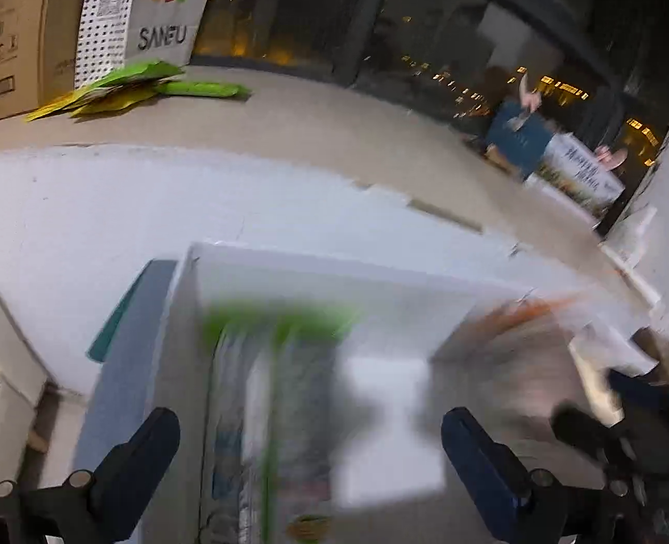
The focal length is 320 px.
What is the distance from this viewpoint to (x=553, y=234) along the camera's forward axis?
40.1 centimetres

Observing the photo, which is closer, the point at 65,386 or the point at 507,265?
the point at 507,265

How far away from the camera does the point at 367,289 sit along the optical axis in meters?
0.218

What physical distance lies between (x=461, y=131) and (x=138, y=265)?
2.532 feet

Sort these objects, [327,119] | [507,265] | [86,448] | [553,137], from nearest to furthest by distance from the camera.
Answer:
[86,448] → [507,265] → [327,119] → [553,137]

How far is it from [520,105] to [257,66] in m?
0.621

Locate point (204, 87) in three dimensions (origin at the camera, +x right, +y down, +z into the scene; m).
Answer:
(-0.167, -0.258, 0.355)

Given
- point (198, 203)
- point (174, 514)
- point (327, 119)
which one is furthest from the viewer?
point (327, 119)

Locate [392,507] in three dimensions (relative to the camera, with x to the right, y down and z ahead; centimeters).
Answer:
(4.7, 17.4, 18.9)

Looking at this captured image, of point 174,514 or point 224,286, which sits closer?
point 174,514

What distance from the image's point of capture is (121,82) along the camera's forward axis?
0.260 metres

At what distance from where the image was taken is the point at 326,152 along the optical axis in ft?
0.996

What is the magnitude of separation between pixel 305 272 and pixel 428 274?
8.8 centimetres

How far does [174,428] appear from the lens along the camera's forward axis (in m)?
0.090

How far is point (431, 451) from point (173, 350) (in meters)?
0.221

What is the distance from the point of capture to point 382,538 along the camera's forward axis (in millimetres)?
168

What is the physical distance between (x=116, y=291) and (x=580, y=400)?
0.503 meters

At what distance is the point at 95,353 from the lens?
0.402 metres

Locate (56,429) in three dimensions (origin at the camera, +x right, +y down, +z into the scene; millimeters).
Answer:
(-745, 389, 529)

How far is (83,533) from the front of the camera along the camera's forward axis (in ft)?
0.108

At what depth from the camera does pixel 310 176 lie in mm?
262

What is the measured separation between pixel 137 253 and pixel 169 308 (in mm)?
223

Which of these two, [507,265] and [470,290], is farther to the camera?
[507,265]
